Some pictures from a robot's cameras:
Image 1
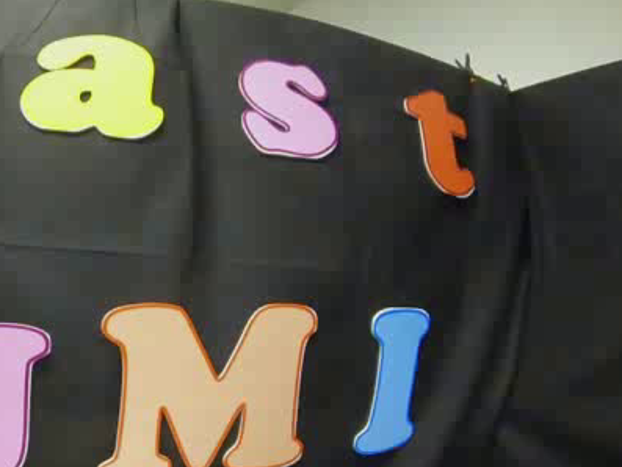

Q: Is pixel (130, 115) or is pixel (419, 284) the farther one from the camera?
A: Pixel (419, 284).
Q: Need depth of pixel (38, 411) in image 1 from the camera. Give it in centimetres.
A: 54.4 cm.
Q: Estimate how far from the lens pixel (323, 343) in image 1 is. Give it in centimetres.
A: 79.8 cm.
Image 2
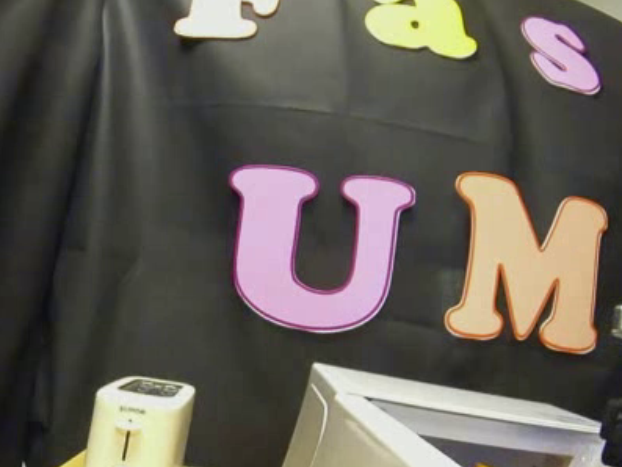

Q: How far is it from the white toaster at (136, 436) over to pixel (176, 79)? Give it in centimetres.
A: 74.0 cm.
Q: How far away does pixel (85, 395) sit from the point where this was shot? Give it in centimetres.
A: 73.9 cm.
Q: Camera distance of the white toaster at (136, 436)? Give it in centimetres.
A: 52.3 cm.
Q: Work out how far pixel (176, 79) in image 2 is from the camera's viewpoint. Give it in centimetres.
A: 92.8 cm.
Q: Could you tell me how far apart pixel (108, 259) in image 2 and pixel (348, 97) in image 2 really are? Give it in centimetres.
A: 55.4 cm.
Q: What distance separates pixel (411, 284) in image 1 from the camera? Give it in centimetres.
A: 92.3 cm.
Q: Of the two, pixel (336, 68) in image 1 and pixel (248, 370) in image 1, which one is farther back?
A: Pixel (336, 68) in image 1.
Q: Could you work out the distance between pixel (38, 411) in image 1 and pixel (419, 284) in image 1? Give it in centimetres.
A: 69.8 cm.
